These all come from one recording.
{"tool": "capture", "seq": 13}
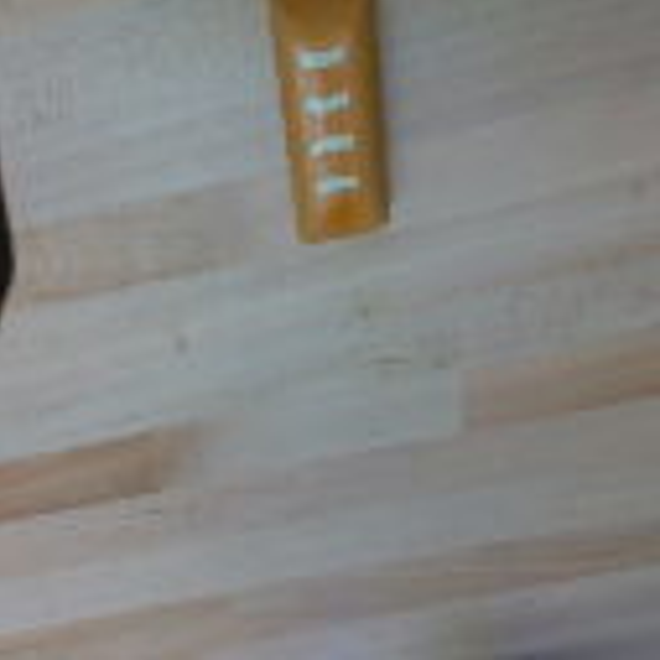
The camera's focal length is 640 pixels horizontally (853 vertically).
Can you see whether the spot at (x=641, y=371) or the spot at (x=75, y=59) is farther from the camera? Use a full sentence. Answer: In this photo, of the spot at (x=641, y=371) and the spot at (x=75, y=59), the more distant one is the spot at (x=641, y=371).
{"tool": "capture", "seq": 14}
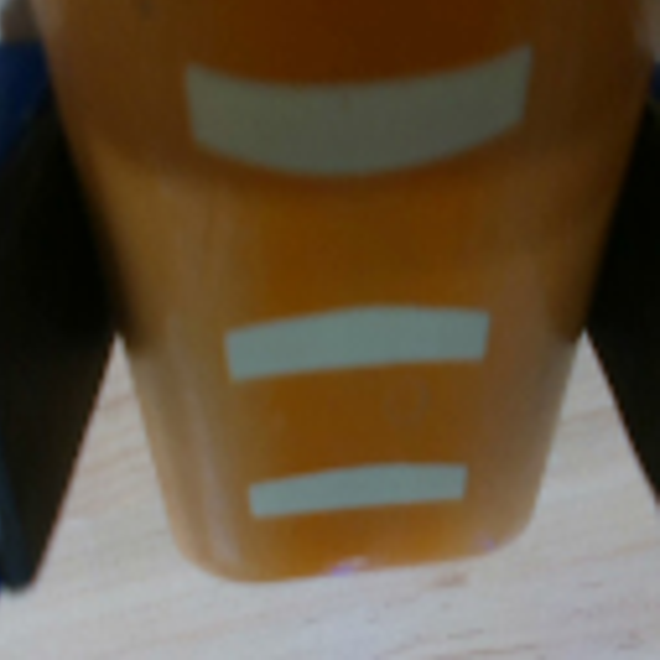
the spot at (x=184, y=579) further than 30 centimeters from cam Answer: No
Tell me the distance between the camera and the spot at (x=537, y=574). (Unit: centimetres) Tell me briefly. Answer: The depth of the spot at (x=537, y=574) is 12.6 centimeters.
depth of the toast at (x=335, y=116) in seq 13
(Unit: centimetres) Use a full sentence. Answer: In camera coordinates, the toast at (x=335, y=116) in seq 13 has a depth of 30.3 centimeters.
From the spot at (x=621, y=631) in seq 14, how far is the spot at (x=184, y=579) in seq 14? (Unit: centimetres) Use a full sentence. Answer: As the crow flies, the spot at (x=621, y=631) in seq 14 to the spot at (x=184, y=579) in seq 14 is 9.4 centimeters.
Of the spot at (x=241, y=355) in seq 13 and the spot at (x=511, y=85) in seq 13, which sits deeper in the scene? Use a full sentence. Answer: Between the spot at (x=241, y=355) in seq 13 and the spot at (x=511, y=85) in seq 13, the object deeper in the scene is the spot at (x=241, y=355) in seq 13.
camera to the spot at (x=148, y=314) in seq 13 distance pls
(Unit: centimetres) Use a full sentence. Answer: Along the camera's viewing axis, the spot at (x=148, y=314) in seq 13 is 37.0 centimeters out.
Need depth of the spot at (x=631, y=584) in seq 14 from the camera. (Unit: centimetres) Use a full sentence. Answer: The depth at the spot at (x=631, y=584) in seq 14 is 13.1 centimeters.
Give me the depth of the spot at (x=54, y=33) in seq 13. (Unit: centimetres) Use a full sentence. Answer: Relative to the camera, the spot at (x=54, y=33) in seq 13 sits at a depth of 31.2 centimeters.
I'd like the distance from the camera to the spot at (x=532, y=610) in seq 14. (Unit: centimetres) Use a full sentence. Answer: Measured from the camera, the spot at (x=532, y=610) in seq 14 is 13.4 centimeters away.
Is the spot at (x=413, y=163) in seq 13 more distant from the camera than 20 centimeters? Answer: Yes
